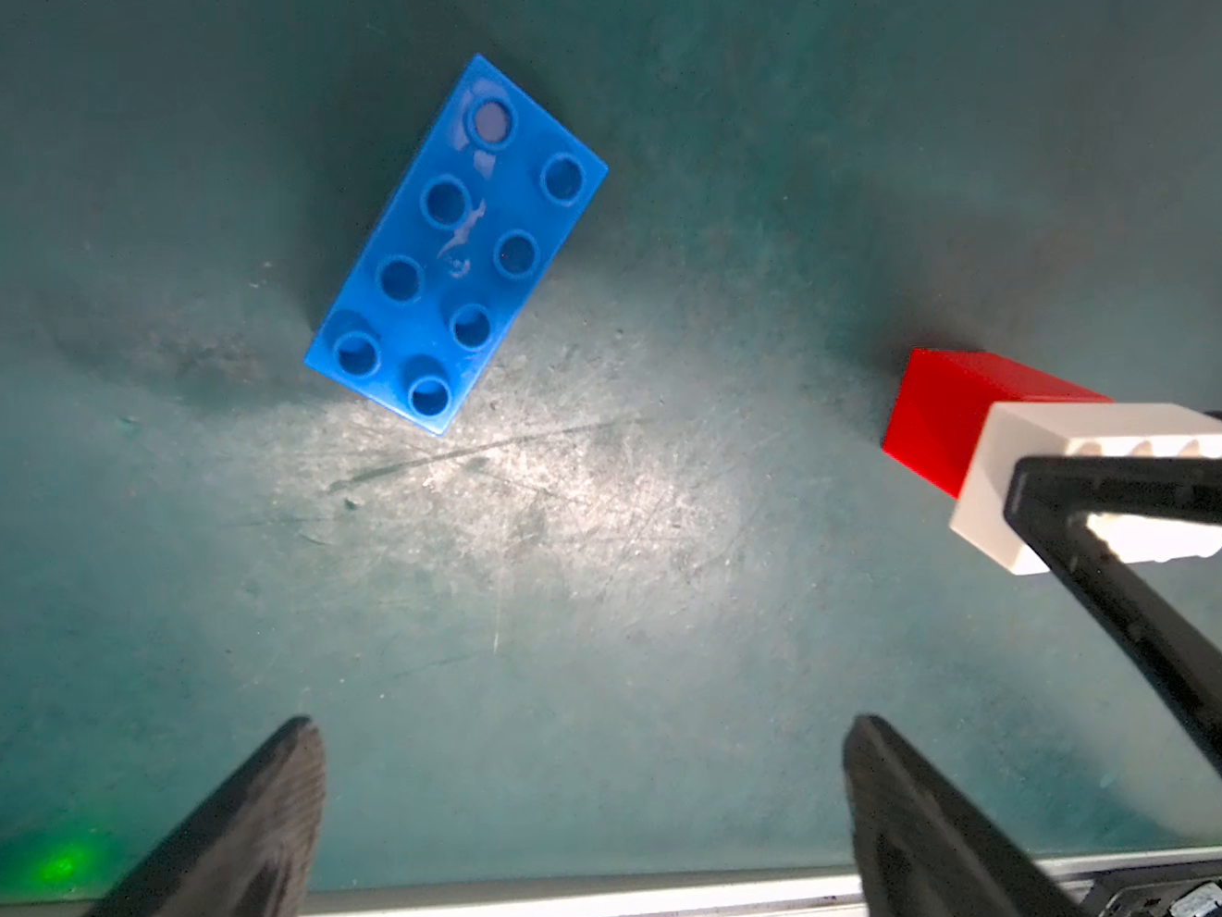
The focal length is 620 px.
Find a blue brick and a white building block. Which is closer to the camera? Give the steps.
Blue brick: at (501, 180), depth ≈ 11.7 cm
White building block: at (1026, 427), depth ≈ 13.8 cm
Comparison: 11.7 < 13.8
Closer: blue brick
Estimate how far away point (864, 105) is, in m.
0.150
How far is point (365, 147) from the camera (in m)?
0.126
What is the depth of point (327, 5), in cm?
11.5
